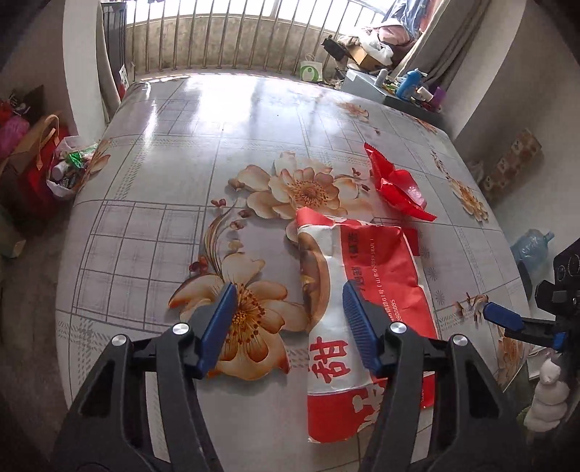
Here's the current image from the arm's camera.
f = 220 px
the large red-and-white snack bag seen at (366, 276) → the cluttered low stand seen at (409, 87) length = 1.141 meters
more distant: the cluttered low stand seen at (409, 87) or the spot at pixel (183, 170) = the cluttered low stand seen at (409, 87)
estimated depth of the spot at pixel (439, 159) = 0.360 meters
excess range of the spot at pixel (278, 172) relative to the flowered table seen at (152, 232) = 0.068 meters
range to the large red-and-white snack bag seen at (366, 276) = 0.139 meters
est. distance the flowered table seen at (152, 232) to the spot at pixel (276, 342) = 0.119 meters
